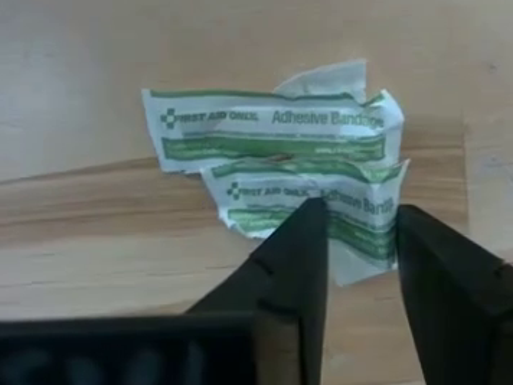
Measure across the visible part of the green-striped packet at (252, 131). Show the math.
Physical span: about 6.1 cm
Opposite edges: (148, 131), (401, 132)
Span in the image = sqrt((401 - 148)^2 + (132 - 131)^2) = 253 px
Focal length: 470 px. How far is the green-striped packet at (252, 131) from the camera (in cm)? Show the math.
Distance = focal length * physical span / span in the image = 470 * 6.1 / 253 = 11.3 cm
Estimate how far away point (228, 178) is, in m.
0.114
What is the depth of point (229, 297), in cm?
6.3
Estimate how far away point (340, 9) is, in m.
0.104
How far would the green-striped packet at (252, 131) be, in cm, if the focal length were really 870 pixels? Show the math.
Distance = focal length * physical span / span in the image = 870 * 6.1 / 253 = 21.0 cm
